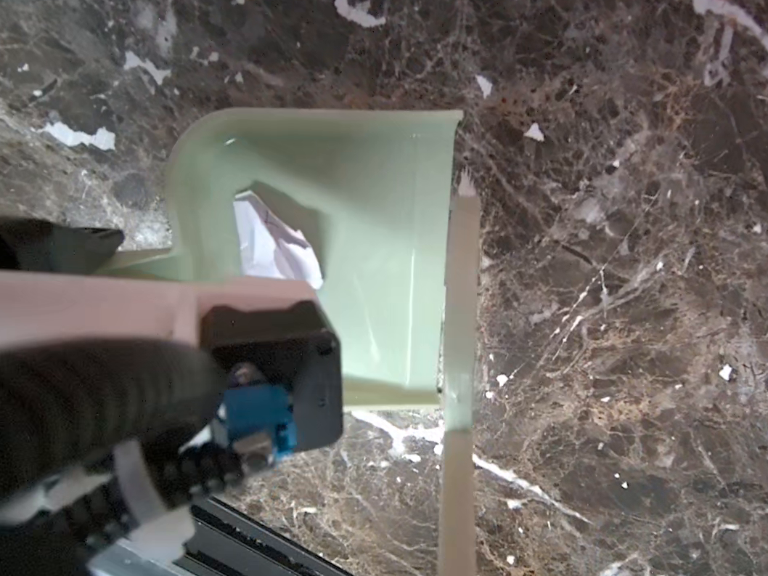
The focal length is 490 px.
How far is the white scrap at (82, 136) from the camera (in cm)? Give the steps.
Actual span ≈ 3.4 cm
Edges: (39, 131), (115, 140)
Span in pixels = sqrt((115 - 39)^2 + (140 - 131)^2) = 77 px
Distance = focal length * actual span / span in pixels = 490 * 3.4 / 77 = 21.6 cm
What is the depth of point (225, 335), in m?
0.114
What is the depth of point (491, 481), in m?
0.282
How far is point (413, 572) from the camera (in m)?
0.309
